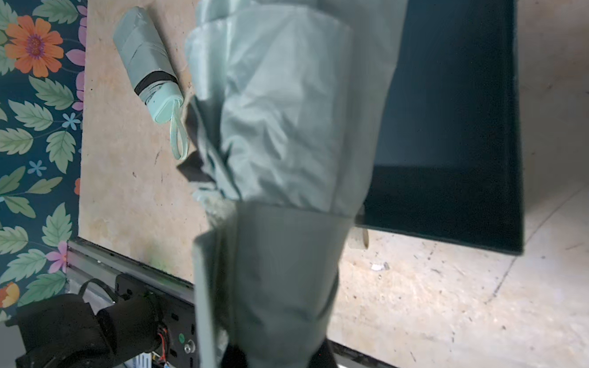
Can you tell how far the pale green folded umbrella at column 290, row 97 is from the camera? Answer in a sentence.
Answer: Measured from the camera, the pale green folded umbrella at column 290, row 97 is 2.4 in away.
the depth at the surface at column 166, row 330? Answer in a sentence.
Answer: The surface at column 166, row 330 has a depth from the camera of 14.8 in.
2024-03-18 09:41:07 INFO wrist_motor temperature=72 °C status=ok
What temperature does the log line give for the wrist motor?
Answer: The log line gives the wrist motor temperature as 72 °C.
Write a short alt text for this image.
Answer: A pale green folded fabric item looms close to the camera above a worn, light-coloured table, with a similar rolled item and a dark flat panel or tray nearby.
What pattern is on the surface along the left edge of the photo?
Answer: It has a floral pattern of orange and pink flowers and green leaves on a dark blue-green background.
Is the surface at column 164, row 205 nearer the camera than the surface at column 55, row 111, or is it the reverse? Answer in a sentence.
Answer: Looking at the surface at column 164, row 205 and the surface at column 55, row 111, the camera sits closer to the surface at column 164, row 205.
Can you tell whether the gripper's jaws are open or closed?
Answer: Not clearly; they're mostly hidden
